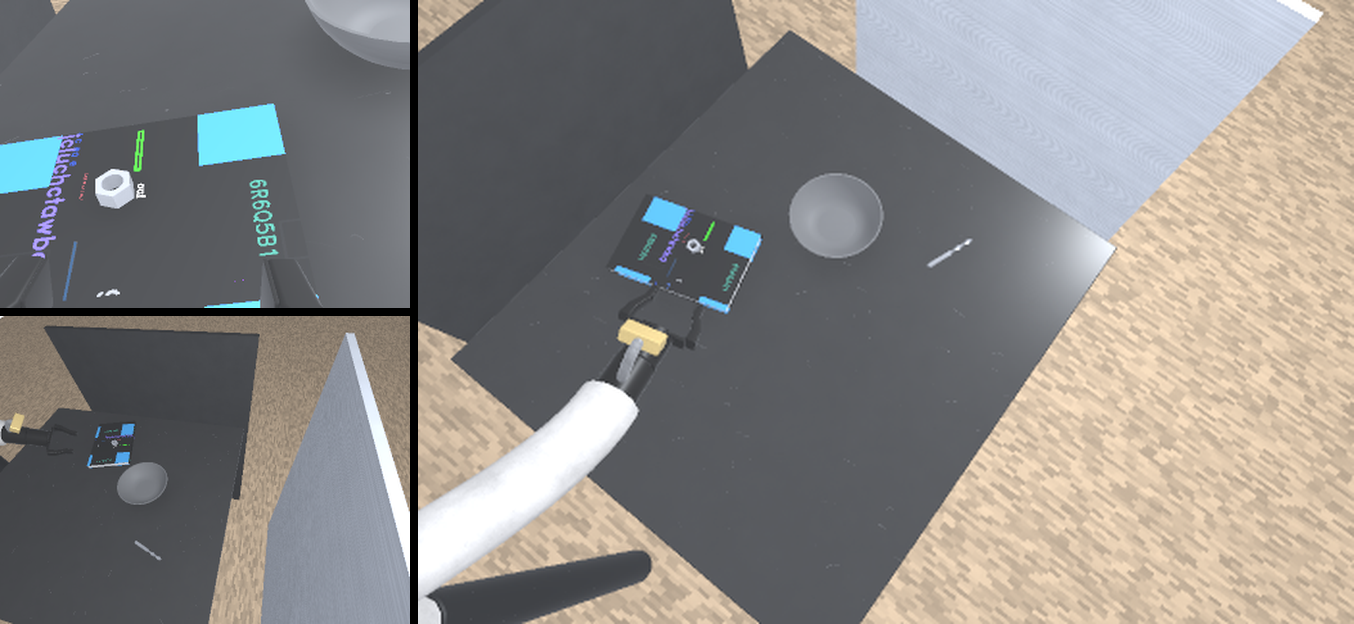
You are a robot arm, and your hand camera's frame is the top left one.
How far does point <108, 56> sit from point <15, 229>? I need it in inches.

Approx. 8.0 in.

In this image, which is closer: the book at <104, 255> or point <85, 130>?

The book at <104, 255>.

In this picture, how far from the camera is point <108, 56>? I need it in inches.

Approx. 16.6 in.

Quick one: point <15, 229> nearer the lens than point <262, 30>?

Yes.

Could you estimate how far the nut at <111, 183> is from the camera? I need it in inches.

Approx. 10.8 in.

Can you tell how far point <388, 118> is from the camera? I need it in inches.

Approx. 12.1 in.

